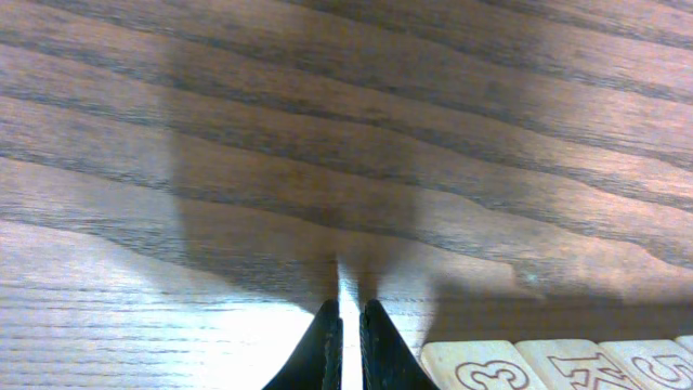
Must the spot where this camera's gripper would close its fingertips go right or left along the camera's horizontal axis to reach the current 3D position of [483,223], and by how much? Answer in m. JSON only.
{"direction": "right", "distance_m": 0.038}

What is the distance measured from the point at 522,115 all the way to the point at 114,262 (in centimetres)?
10.8

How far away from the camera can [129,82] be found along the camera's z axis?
7.4 centimetres

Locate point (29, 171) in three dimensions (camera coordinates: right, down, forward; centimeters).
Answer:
(-7.1, -0.5, 7.7)

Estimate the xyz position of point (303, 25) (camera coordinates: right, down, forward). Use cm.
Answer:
(-1.0, -3.7, 7.5)

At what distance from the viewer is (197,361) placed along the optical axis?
9.8 centimetres

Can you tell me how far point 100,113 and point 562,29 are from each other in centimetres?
10.7

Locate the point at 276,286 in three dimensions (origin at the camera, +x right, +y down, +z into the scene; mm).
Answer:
(-19, 24, 94)

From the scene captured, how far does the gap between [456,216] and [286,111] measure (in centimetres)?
5.2

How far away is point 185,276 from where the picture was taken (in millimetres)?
89

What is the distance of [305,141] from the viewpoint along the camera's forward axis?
0.08 m

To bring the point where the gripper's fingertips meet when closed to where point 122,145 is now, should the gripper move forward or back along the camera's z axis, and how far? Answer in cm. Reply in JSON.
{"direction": "back", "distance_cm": 1.7}

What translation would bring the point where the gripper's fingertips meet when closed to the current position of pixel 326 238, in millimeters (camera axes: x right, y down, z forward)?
(-5, -22, -4)

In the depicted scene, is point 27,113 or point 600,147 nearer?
point 27,113

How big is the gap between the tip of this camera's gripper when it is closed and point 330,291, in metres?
0.008

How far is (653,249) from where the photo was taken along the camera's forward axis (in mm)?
107

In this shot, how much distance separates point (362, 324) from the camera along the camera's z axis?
0.320 ft

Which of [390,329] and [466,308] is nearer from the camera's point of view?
[390,329]

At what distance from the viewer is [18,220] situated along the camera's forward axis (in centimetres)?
8.0

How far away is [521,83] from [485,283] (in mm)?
56

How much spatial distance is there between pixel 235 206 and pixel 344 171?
2.8 cm

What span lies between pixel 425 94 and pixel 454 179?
2.3cm

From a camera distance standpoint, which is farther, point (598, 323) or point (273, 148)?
point (598, 323)

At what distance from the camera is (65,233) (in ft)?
0.27

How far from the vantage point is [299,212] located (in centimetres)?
8.8
